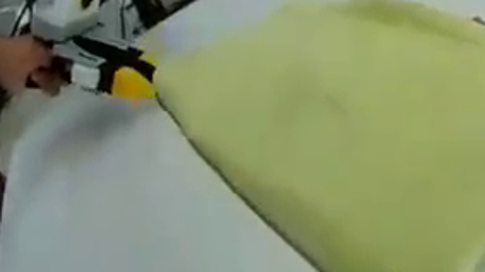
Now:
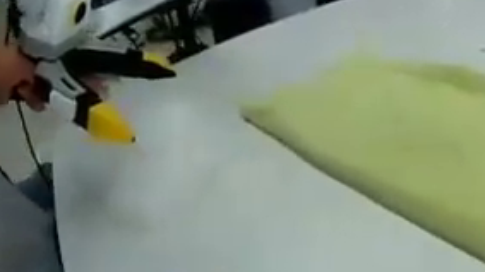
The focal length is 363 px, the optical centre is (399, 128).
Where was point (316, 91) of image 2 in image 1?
[219, 55]
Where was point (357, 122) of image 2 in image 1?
[243, 86]
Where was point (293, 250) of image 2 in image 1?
[138, 260]
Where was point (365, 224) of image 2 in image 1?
[211, 226]
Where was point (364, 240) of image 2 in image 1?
[203, 248]
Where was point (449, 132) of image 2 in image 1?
[350, 85]
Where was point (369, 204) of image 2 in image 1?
[223, 197]
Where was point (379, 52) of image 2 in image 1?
out of view
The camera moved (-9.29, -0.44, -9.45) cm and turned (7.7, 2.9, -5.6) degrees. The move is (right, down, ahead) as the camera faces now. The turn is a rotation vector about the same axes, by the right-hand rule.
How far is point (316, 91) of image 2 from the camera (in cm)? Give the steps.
Same point in image 1: (219, 55)
Lens distortion: too large to triangulate
Depth by eye ≈ 42.0 cm
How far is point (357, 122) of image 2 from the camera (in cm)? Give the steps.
Same point in image 1: (243, 86)
Lens distortion: too large to triangulate
Depth by eye ≈ 35.7 cm
